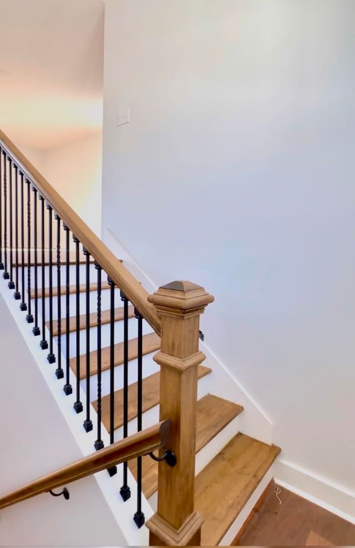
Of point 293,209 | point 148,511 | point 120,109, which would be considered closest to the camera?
point 148,511

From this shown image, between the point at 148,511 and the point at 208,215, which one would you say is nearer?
the point at 148,511

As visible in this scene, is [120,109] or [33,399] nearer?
[33,399]

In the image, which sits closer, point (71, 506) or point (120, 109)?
point (71, 506)

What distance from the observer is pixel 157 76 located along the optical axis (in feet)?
7.39

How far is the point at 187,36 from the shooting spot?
2.05 metres

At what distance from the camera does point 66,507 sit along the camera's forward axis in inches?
48.7

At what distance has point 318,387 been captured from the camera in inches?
63.6

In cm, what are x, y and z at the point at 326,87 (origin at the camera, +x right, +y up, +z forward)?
(78, 97, 154)

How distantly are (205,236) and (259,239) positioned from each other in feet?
1.28

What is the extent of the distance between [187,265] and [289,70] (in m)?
1.31

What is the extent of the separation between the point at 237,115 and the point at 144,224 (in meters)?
1.02

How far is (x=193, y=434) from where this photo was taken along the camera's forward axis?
83 centimetres

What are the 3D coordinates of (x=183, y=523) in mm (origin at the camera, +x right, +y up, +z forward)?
(16, -691, 812)

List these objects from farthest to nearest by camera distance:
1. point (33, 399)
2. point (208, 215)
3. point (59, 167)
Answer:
point (59, 167), point (208, 215), point (33, 399)

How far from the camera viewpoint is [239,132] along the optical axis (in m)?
1.85

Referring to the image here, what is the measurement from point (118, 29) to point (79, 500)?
3.30 meters

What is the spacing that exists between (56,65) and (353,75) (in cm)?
316

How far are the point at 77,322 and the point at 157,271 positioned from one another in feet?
3.64

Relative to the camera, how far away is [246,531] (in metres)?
1.41

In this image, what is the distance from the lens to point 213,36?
1922 millimetres

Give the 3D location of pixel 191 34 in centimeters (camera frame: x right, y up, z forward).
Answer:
(9, 166, 203)

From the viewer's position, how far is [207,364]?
203cm
